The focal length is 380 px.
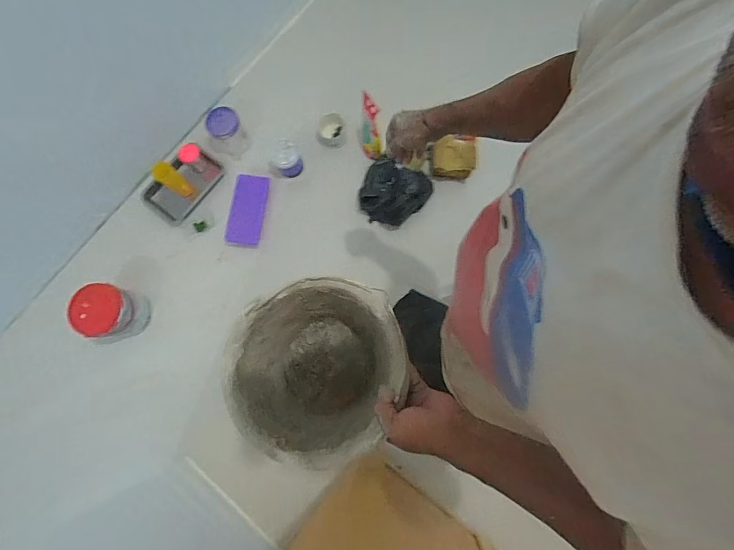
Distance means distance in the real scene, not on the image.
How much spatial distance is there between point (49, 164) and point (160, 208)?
0.459 metres

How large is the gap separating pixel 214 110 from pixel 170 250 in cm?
56.0

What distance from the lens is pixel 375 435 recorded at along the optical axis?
0.485m

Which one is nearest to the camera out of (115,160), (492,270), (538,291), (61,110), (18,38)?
(538,291)

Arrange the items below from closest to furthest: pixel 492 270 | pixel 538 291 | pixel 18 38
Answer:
pixel 538 291, pixel 492 270, pixel 18 38

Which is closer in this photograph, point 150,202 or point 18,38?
point 18,38

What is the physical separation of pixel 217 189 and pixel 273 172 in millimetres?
264

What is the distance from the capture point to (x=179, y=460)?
1.446 metres

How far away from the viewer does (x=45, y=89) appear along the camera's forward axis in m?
1.279

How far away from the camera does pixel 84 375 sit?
59.58 inches

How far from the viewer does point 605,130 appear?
0.226 m

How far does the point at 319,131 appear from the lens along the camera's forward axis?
4.962ft

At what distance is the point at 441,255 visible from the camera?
1424mm

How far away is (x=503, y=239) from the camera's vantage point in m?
0.329

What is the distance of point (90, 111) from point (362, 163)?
3.388 ft

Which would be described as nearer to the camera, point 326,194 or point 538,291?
point 538,291

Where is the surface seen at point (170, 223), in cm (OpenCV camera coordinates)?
(-76.7, -20.0, 147.4)

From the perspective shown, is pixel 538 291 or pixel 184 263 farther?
pixel 184 263

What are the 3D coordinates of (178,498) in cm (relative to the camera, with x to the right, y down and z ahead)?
(-66.1, 78.6, 132.8)

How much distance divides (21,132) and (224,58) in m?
0.765

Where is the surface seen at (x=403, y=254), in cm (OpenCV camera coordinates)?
(13.7, -7.7, 142.3)

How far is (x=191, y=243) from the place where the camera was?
1.481 metres

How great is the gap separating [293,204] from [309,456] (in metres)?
1.180
